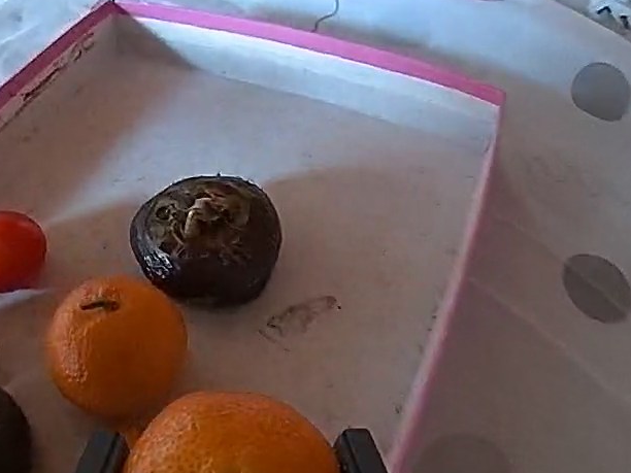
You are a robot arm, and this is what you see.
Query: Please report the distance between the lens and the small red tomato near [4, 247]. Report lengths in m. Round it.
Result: 0.20 m
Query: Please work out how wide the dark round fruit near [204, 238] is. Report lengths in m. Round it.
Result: 0.05 m
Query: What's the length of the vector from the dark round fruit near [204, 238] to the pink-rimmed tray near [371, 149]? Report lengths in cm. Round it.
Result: 9 cm
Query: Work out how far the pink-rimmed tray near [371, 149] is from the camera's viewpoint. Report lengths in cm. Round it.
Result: 24 cm
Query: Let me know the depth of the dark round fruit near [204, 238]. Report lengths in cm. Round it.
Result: 19 cm
